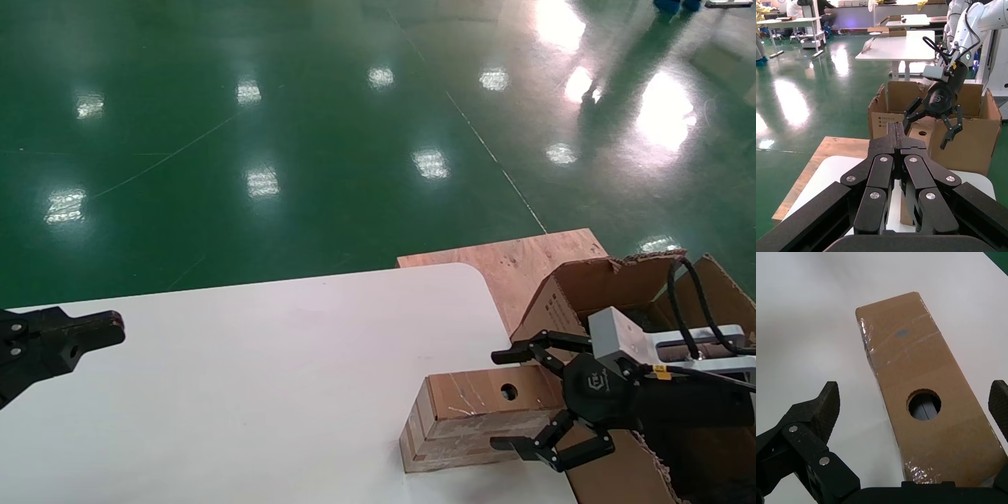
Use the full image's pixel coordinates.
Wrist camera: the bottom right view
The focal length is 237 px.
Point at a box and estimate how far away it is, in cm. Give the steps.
Pixel: (924, 368)
Endpoints: (886, 407), (966, 381)
Size in pixels = √((966 - 886)² + (407 - 381)²) = 84 px
True size ≈ 5.0 cm
Depth = focal length · true size / size in pixels = 237 · 5.0 / 84 = 14.1 cm
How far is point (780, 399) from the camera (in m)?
0.422
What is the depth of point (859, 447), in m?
0.372
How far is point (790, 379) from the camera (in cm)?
44.1
